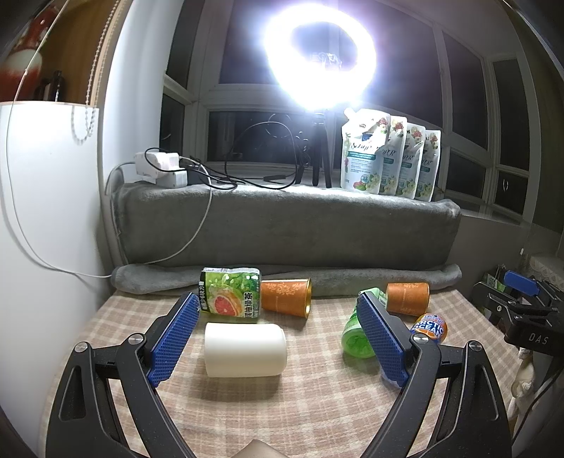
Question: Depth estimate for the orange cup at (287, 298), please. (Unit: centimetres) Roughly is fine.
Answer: about 35 cm

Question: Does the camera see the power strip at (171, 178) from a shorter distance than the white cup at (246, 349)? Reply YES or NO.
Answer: NO

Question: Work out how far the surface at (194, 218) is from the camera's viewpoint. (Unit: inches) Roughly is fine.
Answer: about 16 in

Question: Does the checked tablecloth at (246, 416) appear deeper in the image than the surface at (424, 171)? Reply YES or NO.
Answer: NO

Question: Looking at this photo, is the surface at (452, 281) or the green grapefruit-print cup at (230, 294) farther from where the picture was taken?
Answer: the surface at (452, 281)

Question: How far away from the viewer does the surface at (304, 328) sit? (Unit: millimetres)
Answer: about 344 mm

